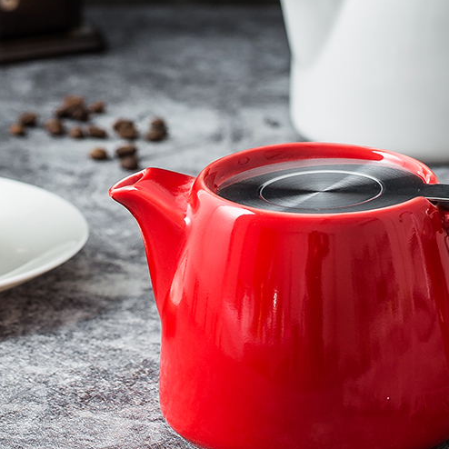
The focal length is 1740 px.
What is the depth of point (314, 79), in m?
0.928
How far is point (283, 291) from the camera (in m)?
0.594
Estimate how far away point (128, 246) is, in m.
0.823
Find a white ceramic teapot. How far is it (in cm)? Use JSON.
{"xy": [425, 19], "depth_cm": 88.8}
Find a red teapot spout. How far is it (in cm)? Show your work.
Pixel: (158, 220)
Edges: (151, 167), (160, 309)
Size in pixels = sqrt((160 - 151)^2 + (309 - 167)^2) = 142 px
True size ≈ 5.2 cm
Distance = focal length * true size / size in pixels = 1740 * 5.2 / 142 = 63.7 cm
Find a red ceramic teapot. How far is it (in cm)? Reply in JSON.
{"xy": [324, 303], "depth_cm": 59.2}
